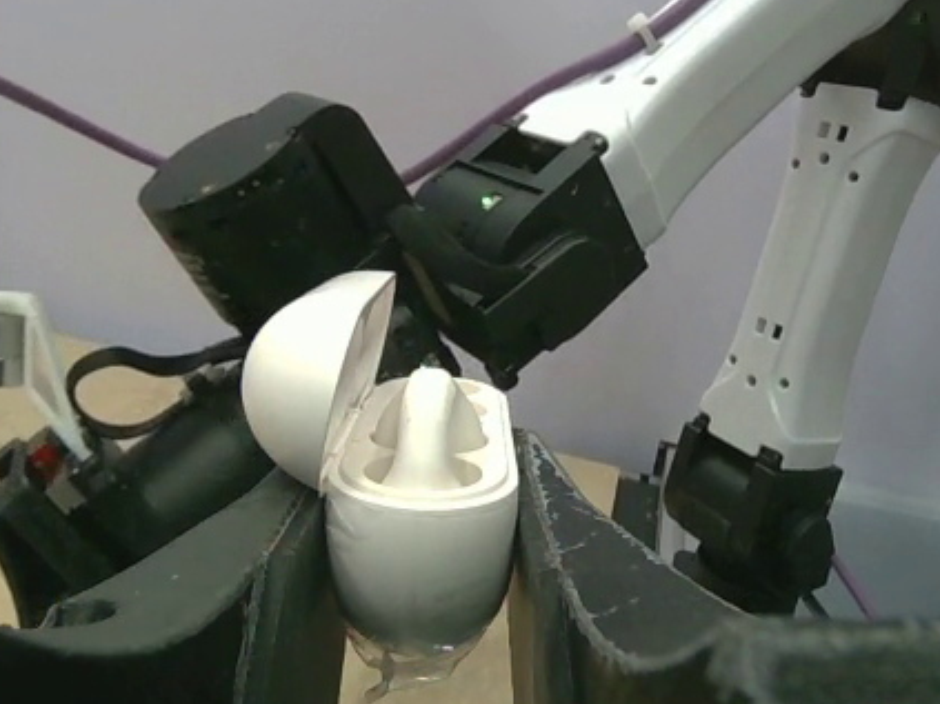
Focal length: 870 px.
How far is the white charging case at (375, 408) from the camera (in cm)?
11.3
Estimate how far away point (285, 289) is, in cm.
26.4
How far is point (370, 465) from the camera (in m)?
0.109
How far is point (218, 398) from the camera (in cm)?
28.2
